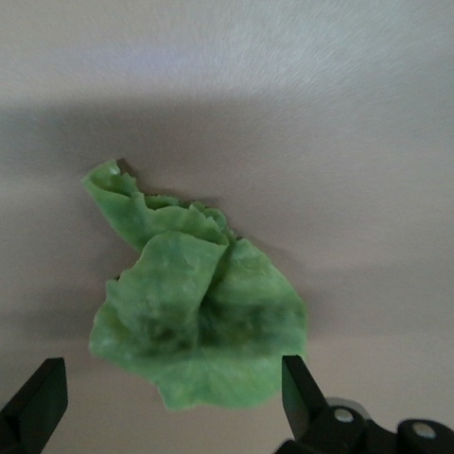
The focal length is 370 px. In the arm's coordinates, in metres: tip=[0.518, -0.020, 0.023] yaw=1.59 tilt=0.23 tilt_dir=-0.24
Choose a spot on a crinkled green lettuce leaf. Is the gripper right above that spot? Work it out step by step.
Crinkled green lettuce leaf: at (201, 319)
Where the gripper would land: (175, 361)
Offset right in the picture ≈ 0.012 m
Offset up in the picture ≈ 0.019 m
Picture right, in the arm's axes = (cos(yaw), sin(yaw)) = (cos(1.59), sin(1.59)) = (-0.019, 1.000)
Picture up, in the arm's axes = (-sin(yaw), cos(yaw)) = (-1.000, -0.019)
Move = offset right × picture right + offset up × picture up = 0.012 × (-0.019, 1.000) + 0.019 × (-1.000, -0.019) = (-0.019, 0.012) m
New position = tip + move = (0.518, -0.020) + (-0.019, 0.012) = (0.499, -0.008) m
Distance to move = √((-0.019)² + 0.012²) = 0.022 m
Lined up (within 0.02 m)? 0.022 ≥ 0.02, so no
